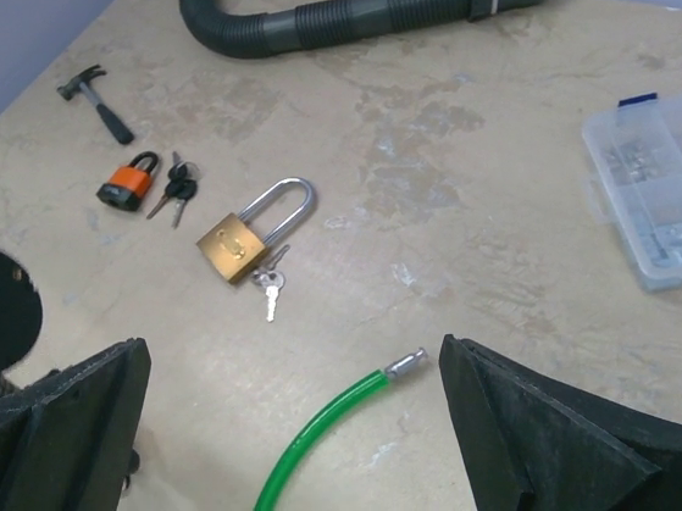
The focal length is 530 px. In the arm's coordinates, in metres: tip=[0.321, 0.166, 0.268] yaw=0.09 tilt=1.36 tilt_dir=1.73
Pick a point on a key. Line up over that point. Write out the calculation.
Key: pixel (190, 187)
Spot straight below the gripper: (414, 493)
Offset right in the image ≈ -0.183 m
Offset up in the image ≈ 0.289 m
Image right, in the arm's axes = (cos(yaw), sin(yaw)) = (cos(0.09), sin(0.09)) = (0.996, 0.090)
Image up, in the arm's axes = (-sin(yaw), cos(yaw)) = (-0.090, 0.996)
Move = offset right · image right + offset up · image up = -0.183 · (0.996, 0.090) + 0.289 · (-0.090, 0.996) = (-0.208, 0.271) m
Goal = tip + move = (0.321, 0.166) + (-0.208, 0.271) = (0.113, 0.437) m
Length of the move = √((-0.208)² + 0.271²) = 0.342 m
Already lined up (within 0.02 m)? 0.342 ≥ 0.02, so no
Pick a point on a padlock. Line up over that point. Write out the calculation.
Padlock: pixel (233, 248)
Spot straight below the gripper: (414, 493)
Offset right in the image ≈ -0.128 m
Offset up in the image ≈ 0.201 m
Image right, in the arm's axes = (cos(yaw), sin(yaw)) = (cos(0.09), sin(0.09)) = (0.996, 0.090)
Image up, in the arm's axes = (-sin(yaw), cos(yaw)) = (-0.090, 0.996)
Move = offset right · image right + offset up · image up = -0.128 · (0.996, 0.090) + 0.201 · (-0.090, 0.996) = (-0.146, 0.189) m
Goal = tip + move = (0.321, 0.166) + (-0.146, 0.189) = (0.175, 0.355) m
Length of the move = √((-0.146)² + 0.189²) = 0.239 m
Already lined up (within 0.02 m)? 0.239 ≥ 0.02, so no
